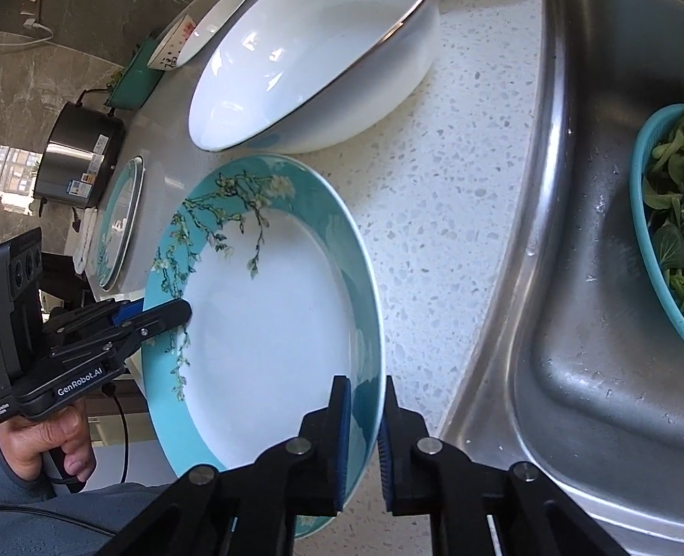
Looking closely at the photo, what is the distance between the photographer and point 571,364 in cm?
8.6

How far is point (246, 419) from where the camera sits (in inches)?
6.44

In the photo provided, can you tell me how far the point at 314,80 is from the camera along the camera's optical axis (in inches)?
7.34

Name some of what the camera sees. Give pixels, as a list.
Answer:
- steel sink (616, 359)
- steel pot (79, 157)

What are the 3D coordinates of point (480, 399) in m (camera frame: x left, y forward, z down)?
(-0.051, 0.103, 0.044)

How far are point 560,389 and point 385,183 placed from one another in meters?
0.114

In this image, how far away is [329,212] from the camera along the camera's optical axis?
0.125 meters

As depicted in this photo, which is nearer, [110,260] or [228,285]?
[228,285]

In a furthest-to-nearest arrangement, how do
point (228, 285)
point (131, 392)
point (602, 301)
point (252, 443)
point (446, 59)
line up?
point (131, 392) > point (228, 285) > point (252, 443) > point (446, 59) > point (602, 301)

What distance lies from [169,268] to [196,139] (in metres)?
0.098

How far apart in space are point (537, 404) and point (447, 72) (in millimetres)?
158

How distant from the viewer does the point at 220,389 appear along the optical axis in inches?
7.02

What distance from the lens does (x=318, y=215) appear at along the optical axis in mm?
138

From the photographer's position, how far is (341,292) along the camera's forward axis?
0.139 meters

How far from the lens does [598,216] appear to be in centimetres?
8.7

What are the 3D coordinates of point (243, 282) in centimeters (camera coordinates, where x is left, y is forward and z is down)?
(5.6, 17.6, 0.2)

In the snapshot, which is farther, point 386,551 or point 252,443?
point 252,443

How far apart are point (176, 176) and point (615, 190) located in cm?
35.0
